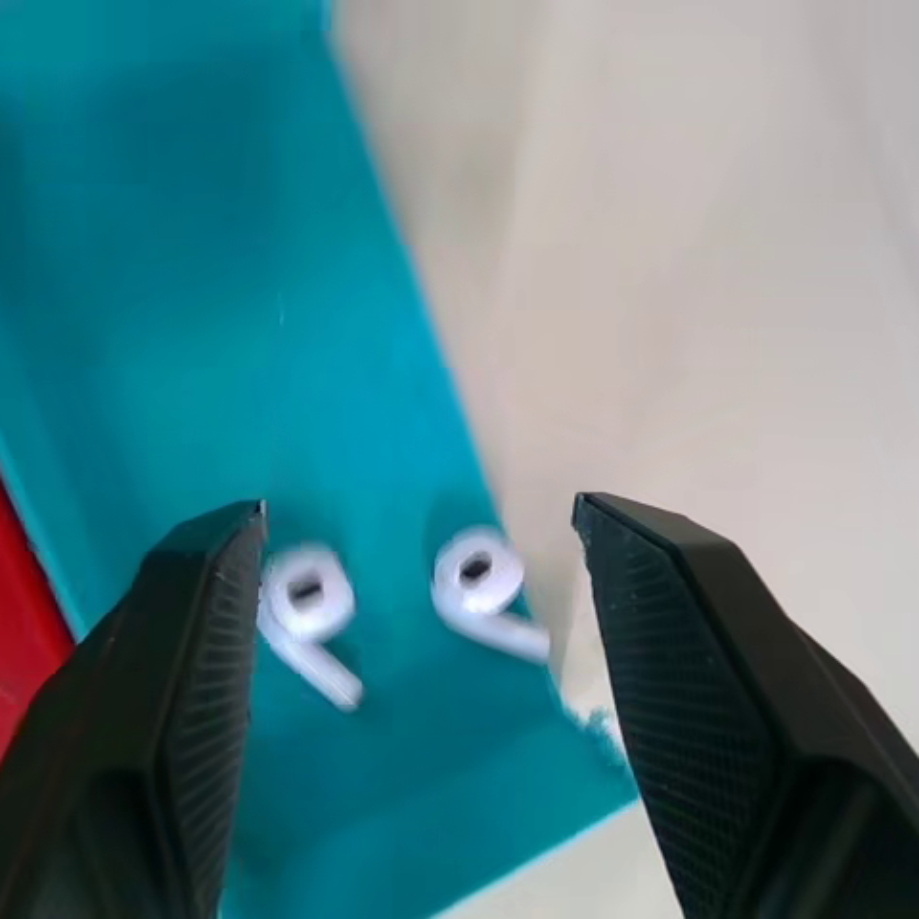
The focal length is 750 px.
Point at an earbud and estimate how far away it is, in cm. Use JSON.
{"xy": [479, 569], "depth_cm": 18.1}
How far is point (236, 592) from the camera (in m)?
0.083
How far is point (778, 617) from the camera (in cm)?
6.9
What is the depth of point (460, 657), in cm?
18.4
